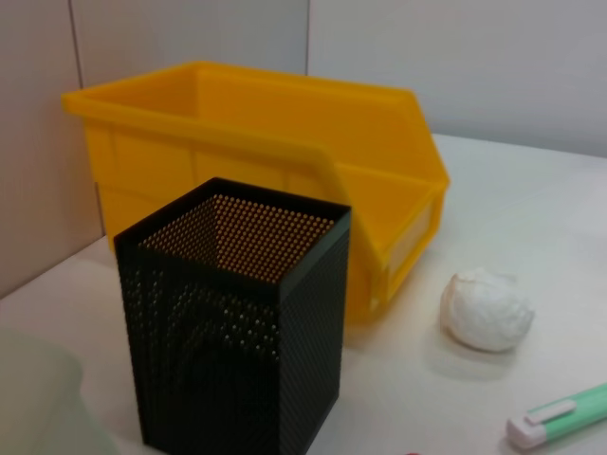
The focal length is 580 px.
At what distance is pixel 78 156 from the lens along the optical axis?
40.6 cm

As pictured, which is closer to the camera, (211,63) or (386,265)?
(386,265)

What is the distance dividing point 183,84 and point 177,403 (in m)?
0.28

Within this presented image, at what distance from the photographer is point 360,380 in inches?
12.28

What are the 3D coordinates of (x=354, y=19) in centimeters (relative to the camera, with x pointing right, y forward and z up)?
(7.0, 70.9, 25.7)

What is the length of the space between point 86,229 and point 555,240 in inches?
14.34

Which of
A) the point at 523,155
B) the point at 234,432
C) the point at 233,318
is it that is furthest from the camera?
the point at 523,155

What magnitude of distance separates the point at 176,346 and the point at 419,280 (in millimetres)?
225

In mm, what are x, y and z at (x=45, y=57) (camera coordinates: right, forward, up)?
(-155, 361, 107)

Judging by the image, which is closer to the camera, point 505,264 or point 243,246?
point 243,246

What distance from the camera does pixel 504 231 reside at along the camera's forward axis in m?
0.48

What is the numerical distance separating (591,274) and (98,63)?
380 millimetres

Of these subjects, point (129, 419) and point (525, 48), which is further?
point (525, 48)

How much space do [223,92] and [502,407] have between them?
302mm

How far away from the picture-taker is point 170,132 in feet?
1.09

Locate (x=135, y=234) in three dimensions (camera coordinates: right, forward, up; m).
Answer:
(-0.064, 0.228, -0.002)

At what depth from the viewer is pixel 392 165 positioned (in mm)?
414

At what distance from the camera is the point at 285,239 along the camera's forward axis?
271mm

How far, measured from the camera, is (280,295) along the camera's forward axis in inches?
7.70

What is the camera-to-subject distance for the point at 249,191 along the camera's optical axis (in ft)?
0.89

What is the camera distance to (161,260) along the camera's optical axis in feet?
0.69

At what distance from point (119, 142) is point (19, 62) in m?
0.07

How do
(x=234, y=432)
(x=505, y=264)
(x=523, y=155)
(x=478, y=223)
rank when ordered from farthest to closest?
(x=523, y=155) > (x=478, y=223) > (x=505, y=264) > (x=234, y=432)
